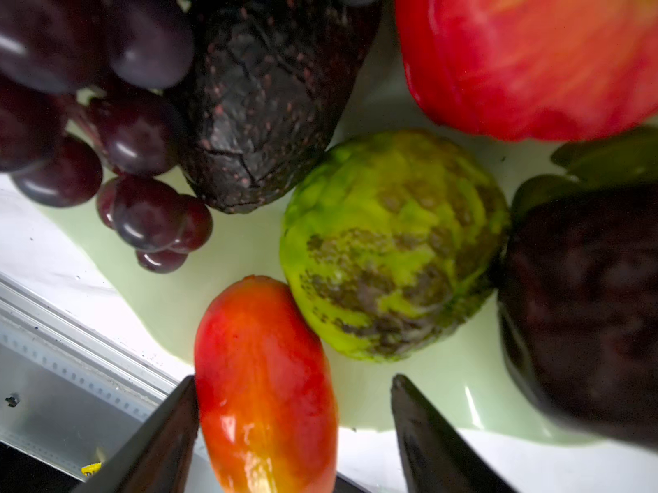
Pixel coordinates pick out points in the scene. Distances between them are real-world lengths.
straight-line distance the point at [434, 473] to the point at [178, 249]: 90 mm
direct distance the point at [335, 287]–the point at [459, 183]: 36 mm
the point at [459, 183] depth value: 67 mm
